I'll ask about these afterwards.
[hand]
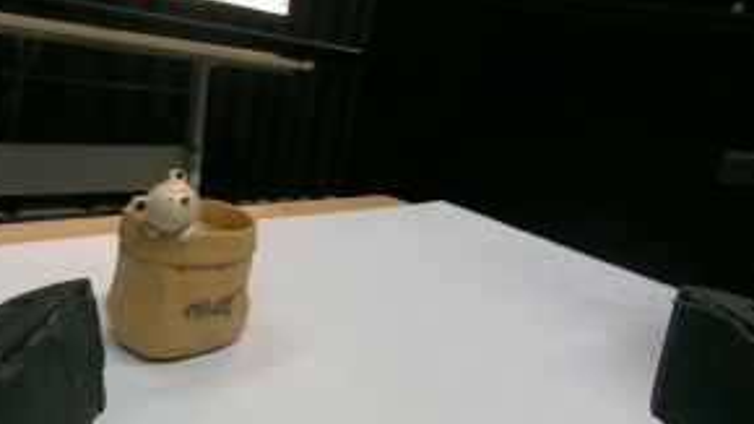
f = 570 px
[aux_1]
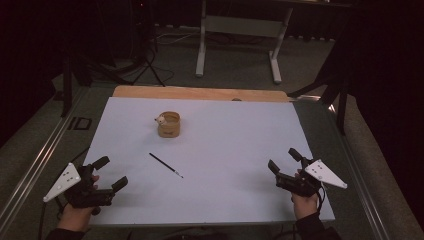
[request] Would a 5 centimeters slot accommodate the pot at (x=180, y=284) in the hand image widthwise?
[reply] No.
